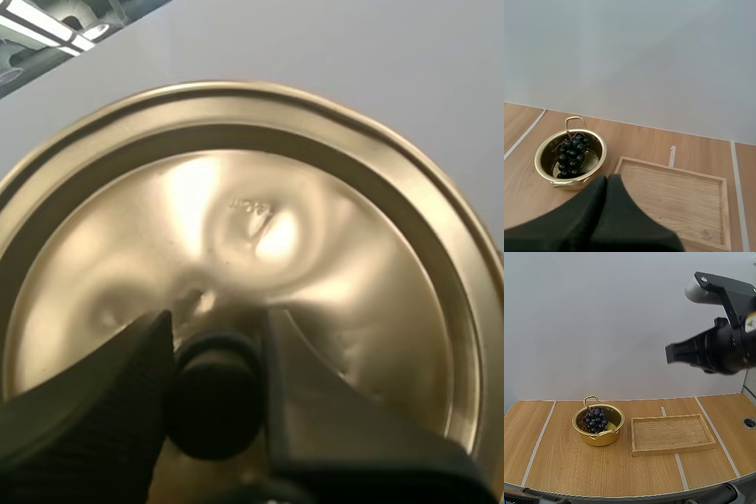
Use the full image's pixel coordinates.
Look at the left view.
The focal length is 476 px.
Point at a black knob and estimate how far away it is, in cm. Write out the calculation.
Position in the image: (214, 401)
Opposite edges: (214, 336), (214, 459)
Size in pixels = 459 - 336 = 123 px
Real size ≈ 2.9 cm
Distance from the camera = focal length × real size / size in pixels = 476 × 2.9 / 123 = 11.2 cm
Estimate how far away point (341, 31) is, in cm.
34.9
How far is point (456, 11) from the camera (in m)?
0.353
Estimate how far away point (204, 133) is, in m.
0.140
